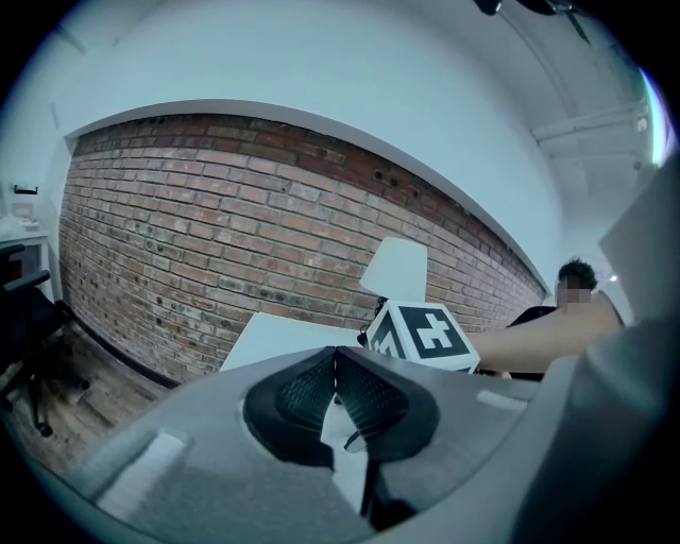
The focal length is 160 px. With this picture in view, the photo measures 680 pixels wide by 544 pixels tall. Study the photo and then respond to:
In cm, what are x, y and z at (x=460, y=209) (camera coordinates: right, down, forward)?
(66.1, -32.4, 71.1)

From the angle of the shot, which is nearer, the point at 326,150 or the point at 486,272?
the point at 326,150

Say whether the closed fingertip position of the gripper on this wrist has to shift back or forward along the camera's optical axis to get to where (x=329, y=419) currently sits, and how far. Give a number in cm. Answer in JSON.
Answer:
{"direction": "forward", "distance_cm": 11.3}

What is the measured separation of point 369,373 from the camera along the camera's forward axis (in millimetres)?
76

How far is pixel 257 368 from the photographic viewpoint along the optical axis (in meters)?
0.07

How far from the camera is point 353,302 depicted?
671 mm

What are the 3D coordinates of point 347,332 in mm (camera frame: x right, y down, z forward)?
(39, 233, 578)

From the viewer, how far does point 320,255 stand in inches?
23.95

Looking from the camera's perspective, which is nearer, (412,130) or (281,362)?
(281,362)

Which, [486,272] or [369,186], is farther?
[486,272]

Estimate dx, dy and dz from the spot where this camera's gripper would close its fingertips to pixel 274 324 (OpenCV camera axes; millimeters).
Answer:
(-209, 122, 369)

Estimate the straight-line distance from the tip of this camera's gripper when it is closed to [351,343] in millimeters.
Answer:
438

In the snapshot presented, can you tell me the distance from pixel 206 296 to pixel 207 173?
0.49 m

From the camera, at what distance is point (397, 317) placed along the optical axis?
4.60 inches

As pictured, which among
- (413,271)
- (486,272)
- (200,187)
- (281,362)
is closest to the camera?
(281,362)

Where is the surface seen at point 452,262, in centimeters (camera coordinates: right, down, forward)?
(61.3, -3.8, 75.4)

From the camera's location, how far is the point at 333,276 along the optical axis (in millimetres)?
634

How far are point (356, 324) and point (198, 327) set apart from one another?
70.9 centimetres

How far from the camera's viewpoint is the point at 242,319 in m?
0.59

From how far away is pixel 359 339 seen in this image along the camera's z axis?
529 millimetres

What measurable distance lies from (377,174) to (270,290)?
0.64 meters

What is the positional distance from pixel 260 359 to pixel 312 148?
2.321ft

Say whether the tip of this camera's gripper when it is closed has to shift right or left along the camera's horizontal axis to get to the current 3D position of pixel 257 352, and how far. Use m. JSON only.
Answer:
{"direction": "left", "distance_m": 0.198}

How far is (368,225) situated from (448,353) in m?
0.59

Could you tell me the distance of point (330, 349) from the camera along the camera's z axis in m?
0.10

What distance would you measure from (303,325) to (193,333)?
533 mm

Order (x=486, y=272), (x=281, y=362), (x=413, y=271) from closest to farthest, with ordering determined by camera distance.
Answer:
(x=281, y=362) < (x=413, y=271) < (x=486, y=272)
